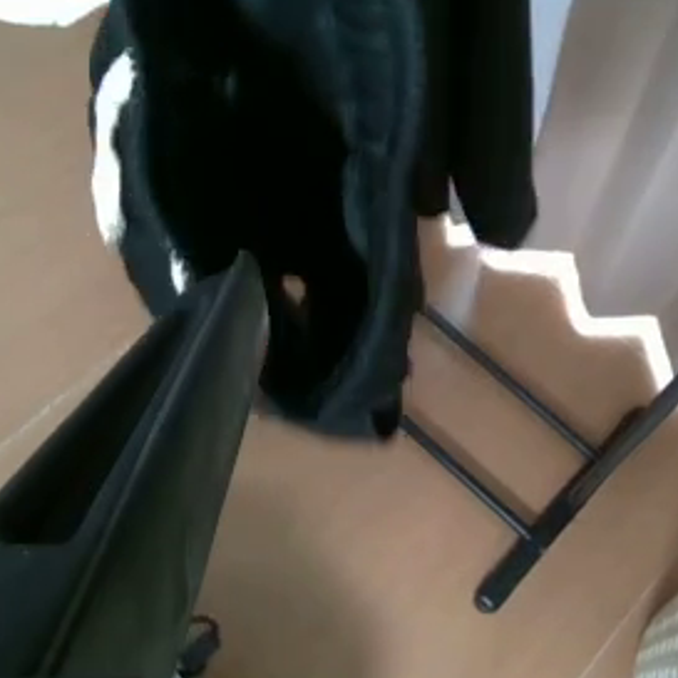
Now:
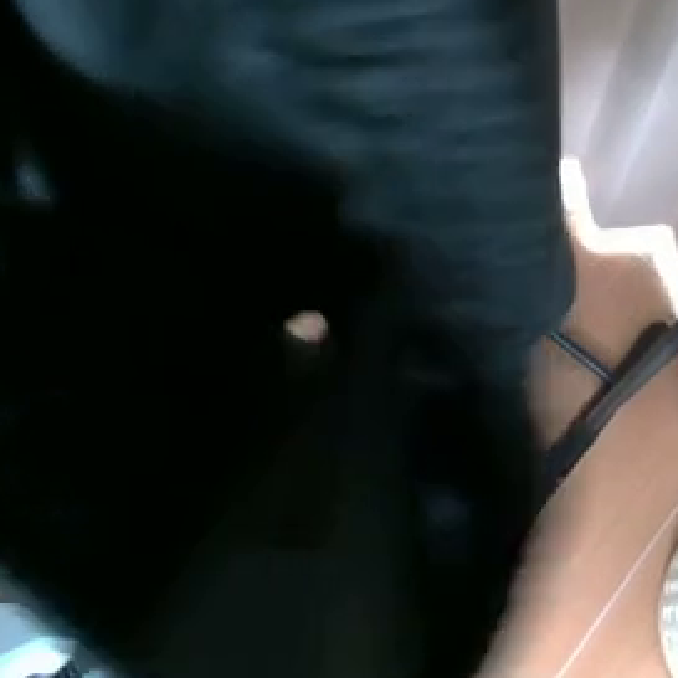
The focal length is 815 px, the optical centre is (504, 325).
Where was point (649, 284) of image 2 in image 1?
[635, 370]
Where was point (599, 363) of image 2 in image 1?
[585, 443]
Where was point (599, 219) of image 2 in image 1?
[590, 308]
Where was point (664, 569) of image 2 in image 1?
[636, 645]
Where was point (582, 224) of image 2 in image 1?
[573, 308]
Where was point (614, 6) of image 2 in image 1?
[609, 121]
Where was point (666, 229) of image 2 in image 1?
[653, 320]
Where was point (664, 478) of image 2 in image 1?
[641, 553]
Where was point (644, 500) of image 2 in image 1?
[621, 573]
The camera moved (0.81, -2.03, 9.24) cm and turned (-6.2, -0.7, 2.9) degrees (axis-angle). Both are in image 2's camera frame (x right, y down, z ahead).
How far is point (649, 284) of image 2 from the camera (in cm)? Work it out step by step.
In image 1: (635, 370)
Lens distortion: small
Corrected for the turn = (635, 370) rotated by (6.2, 0.7, -2.9) degrees = (645, 275)
Shift in y = 275 - 284 = -9 px, too small to triangulate
Depth by eye ≈ 126.8 cm
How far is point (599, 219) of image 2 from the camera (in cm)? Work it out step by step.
In image 1: (590, 308)
Lens distortion: small
Corrected for the turn = (590, 308) rotated by (6.2, 0.7, -2.9) degrees = (598, 215)
Shift in y = 215 - 219 = -4 px, too small to triangulate
Depth by eye ≈ 123.9 cm
